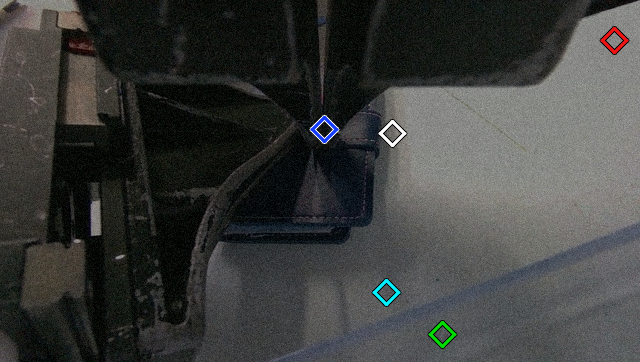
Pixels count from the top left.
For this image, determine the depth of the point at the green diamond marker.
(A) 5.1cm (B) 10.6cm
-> (B) 10.6cm
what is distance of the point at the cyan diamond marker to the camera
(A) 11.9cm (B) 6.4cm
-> (A) 11.9cm
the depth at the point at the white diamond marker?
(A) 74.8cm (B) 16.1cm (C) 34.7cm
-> (B) 16.1cm
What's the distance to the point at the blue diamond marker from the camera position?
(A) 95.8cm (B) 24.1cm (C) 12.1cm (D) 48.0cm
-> (C) 12.1cm
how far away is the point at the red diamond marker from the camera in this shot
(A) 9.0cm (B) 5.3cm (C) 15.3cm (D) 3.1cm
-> (C) 15.3cm
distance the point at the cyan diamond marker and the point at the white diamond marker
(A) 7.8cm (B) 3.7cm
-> (A) 7.8cm
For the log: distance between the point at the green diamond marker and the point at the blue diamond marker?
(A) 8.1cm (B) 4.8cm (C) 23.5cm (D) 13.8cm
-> (A) 8.1cm
